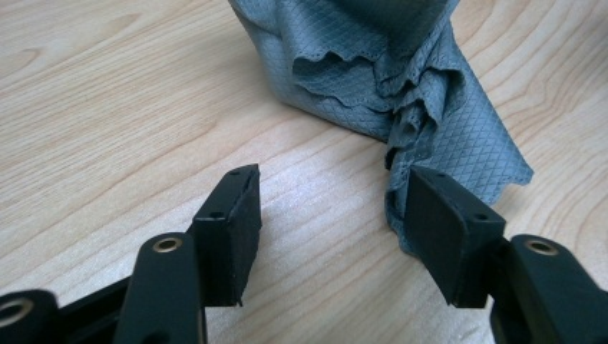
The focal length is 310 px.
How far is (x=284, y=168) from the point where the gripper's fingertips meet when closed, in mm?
21

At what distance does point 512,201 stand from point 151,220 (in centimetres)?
13.0

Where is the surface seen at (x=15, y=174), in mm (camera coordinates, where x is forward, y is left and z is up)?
(117, 109, -1)

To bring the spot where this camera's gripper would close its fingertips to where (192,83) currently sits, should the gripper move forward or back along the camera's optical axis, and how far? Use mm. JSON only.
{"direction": "forward", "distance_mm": 30}

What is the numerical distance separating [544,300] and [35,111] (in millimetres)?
181

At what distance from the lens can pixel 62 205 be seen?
0.362ft

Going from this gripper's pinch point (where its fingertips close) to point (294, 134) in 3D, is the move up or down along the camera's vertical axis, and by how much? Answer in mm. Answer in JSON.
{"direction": "up", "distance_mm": 22}

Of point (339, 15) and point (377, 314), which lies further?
point (339, 15)

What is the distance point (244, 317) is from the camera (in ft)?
0.303

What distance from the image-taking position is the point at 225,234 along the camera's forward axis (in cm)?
6.6

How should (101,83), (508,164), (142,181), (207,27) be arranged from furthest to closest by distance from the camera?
1. (207,27)
2. (101,83)
3. (142,181)
4. (508,164)

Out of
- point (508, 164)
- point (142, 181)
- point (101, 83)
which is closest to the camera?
point (508, 164)

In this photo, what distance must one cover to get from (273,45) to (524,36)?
136 mm

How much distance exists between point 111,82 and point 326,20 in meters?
0.102

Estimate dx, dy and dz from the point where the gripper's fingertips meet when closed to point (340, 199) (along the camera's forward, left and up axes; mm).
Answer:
(1, -3, -4)

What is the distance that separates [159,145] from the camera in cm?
12.4

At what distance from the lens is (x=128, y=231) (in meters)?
0.106

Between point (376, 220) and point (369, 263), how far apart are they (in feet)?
0.051

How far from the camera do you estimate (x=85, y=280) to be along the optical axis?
97mm

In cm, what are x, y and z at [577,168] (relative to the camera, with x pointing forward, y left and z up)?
(12.0, -10.7, 0.1)

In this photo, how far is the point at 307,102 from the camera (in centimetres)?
12.7

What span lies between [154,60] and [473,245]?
154 millimetres

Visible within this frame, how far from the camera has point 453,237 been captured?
68 millimetres

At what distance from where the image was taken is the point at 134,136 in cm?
12.6

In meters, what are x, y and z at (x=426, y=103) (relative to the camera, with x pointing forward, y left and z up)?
(0.103, -0.041, 0.022)

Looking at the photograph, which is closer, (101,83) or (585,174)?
(585,174)

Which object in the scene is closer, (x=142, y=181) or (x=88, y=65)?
(x=142, y=181)
